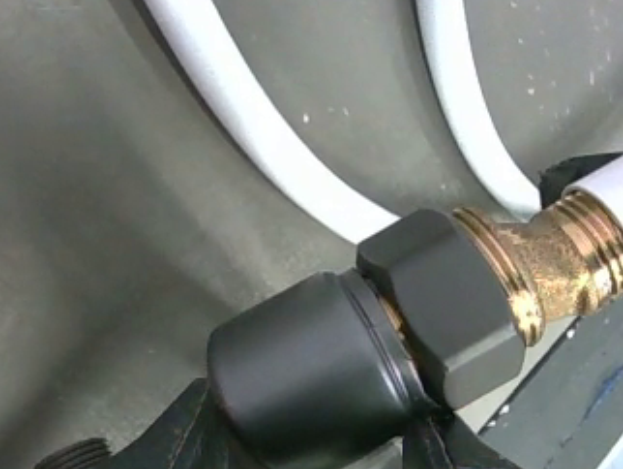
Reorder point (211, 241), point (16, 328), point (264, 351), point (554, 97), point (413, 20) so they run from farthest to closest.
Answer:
point (554, 97)
point (413, 20)
point (211, 241)
point (16, 328)
point (264, 351)

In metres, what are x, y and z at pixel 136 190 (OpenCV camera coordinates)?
(-0.046, -0.011, 0.200)

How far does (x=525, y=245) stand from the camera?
0.123 m

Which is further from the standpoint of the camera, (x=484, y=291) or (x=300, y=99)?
(x=300, y=99)

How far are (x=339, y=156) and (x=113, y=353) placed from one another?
0.093m

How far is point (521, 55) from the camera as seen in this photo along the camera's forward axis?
11.31 inches

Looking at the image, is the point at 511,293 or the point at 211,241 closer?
the point at 511,293

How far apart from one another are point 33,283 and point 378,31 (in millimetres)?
127

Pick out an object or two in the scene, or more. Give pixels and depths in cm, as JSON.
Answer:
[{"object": "black fitting", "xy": [306, 375], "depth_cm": 11.3}, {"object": "brass connector", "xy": [548, 258], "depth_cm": 12.3}]

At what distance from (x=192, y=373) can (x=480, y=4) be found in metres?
0.157

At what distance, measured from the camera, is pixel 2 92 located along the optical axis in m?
0.172

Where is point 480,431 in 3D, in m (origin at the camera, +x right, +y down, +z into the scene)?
(0.080, 0.093, 0.353)

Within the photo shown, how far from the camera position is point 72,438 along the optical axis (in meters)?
0.208

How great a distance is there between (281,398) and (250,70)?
12.2 centimetres

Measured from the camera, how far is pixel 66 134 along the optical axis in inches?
7.26

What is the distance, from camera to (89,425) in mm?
211

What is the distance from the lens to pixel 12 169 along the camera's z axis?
17.8 cm

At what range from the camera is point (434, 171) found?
10.79 inches
